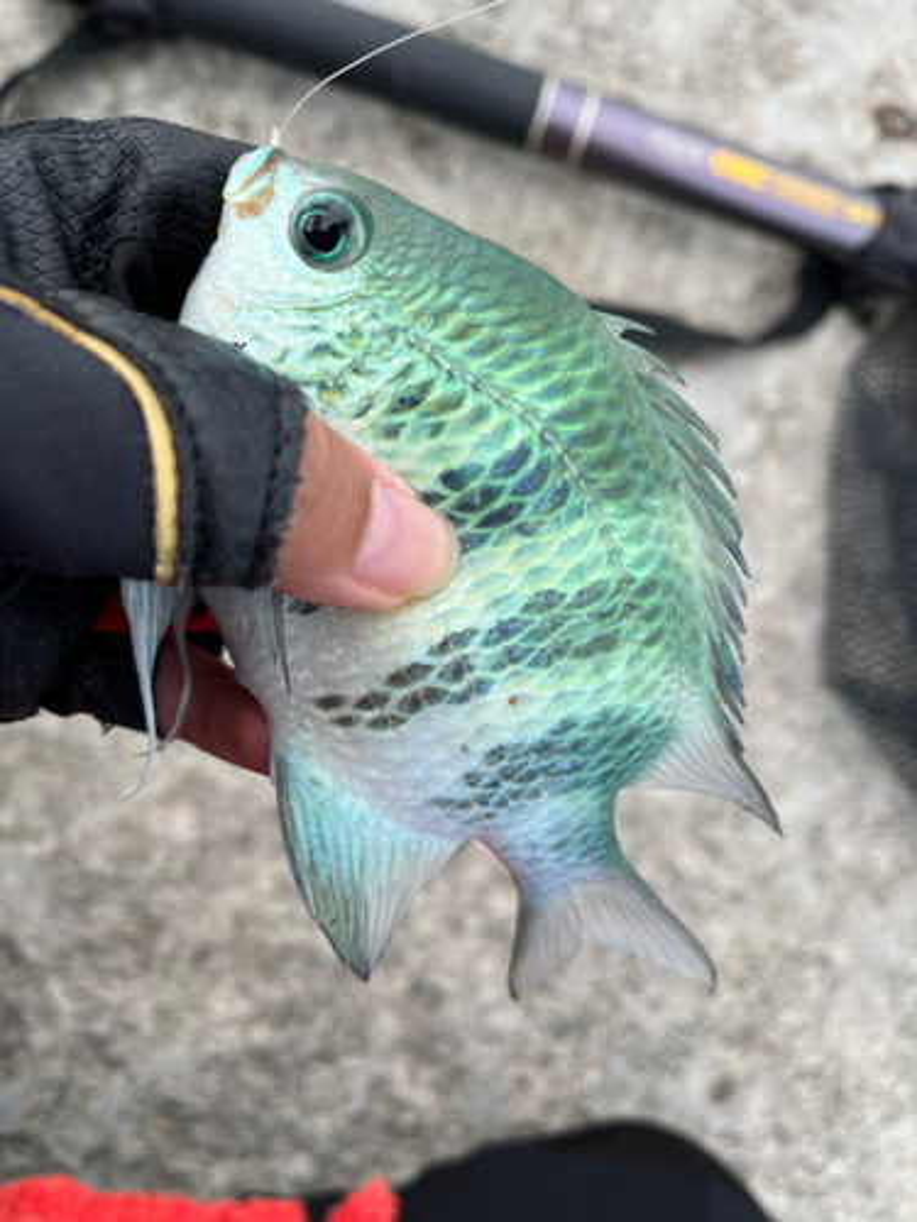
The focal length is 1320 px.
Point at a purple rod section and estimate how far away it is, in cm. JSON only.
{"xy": [700, 169], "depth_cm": 29.3}
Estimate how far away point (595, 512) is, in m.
0.183
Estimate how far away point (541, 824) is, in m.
0.189
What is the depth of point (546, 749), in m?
0.185
